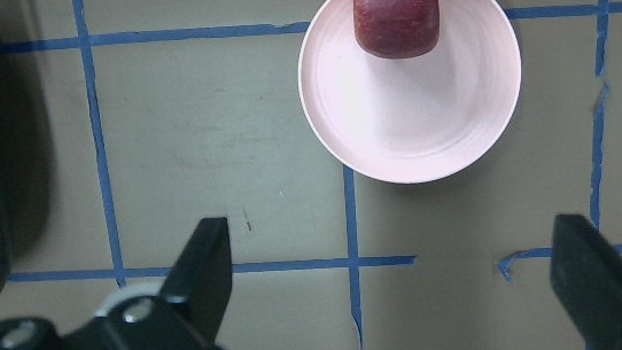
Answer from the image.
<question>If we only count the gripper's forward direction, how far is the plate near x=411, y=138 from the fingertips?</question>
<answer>0.340 m</answer>
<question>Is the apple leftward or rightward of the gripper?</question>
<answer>right</answer>
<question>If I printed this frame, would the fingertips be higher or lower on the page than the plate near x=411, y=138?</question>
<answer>lower</answer>
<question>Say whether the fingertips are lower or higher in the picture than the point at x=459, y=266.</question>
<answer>higher</answer>
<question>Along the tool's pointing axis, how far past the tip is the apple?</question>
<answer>0.266 m</answer>
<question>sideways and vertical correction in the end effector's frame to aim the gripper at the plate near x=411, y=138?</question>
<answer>right by 0.037 m, down by 0.068 m</answer>
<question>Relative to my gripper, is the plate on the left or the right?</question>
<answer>right</answer>
